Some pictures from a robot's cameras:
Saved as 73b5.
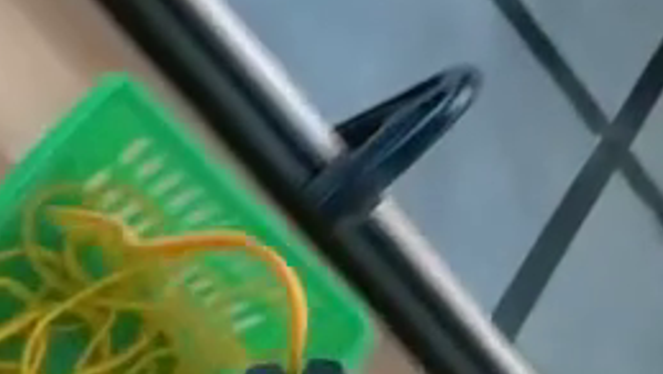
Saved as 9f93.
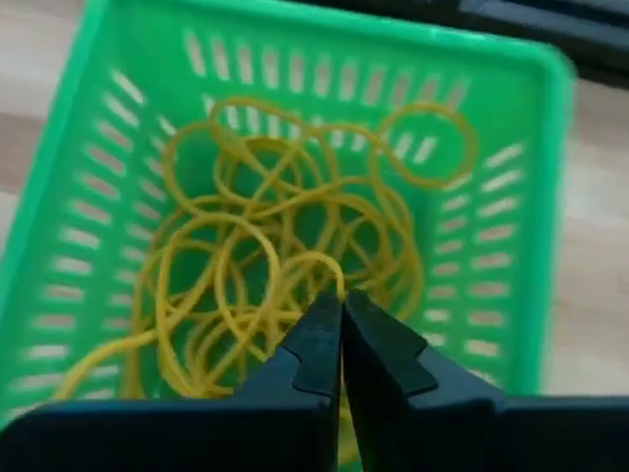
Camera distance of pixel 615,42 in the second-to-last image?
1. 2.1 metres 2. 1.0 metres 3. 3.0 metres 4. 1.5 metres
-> 1
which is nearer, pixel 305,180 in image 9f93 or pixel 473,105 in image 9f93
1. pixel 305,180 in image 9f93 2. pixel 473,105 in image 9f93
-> 2
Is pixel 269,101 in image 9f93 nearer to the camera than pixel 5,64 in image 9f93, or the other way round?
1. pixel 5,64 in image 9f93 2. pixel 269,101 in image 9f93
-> 2
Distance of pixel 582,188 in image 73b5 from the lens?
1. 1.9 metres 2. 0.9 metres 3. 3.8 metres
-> 1
